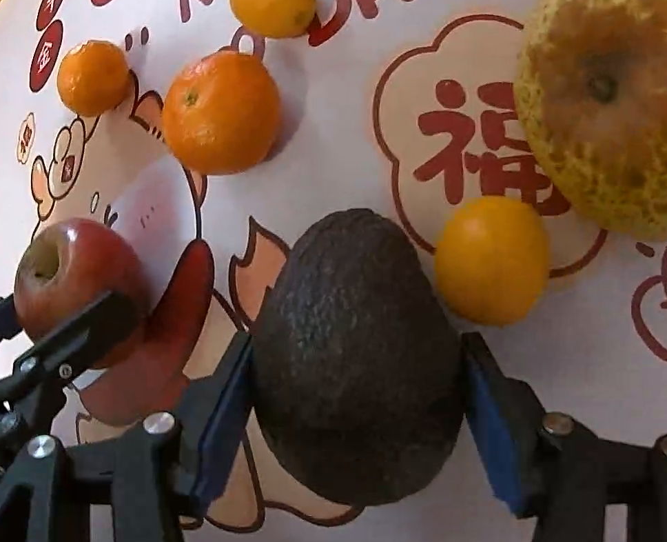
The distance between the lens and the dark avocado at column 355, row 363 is 3.5 inches.
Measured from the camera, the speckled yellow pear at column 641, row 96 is 2.3 inches away.
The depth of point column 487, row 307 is 3.9 inches.
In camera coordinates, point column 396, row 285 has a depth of 3.9 inches.
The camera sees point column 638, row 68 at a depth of 2.2 inches.
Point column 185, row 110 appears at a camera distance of 5.0 inches.
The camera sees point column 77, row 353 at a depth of 4.8 inches.
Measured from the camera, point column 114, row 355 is 6.3 inches away.
